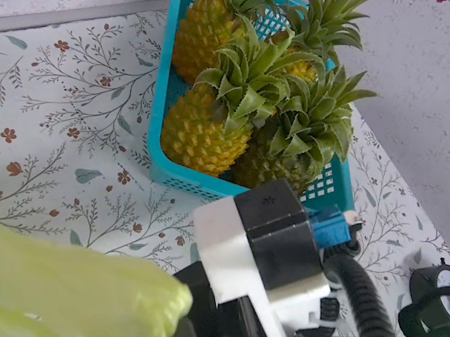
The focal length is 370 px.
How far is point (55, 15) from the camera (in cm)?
53.8
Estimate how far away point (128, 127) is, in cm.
48.4
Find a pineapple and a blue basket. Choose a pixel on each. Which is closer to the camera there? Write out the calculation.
Pineapple: at (239, 91), depth ≈ 35.8 cm
Blue basket: at (330, 190), depth ≈ 46.2 cm
Depths: 35.8 < 46.2
Closer: pineapple
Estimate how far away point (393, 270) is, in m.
0.538
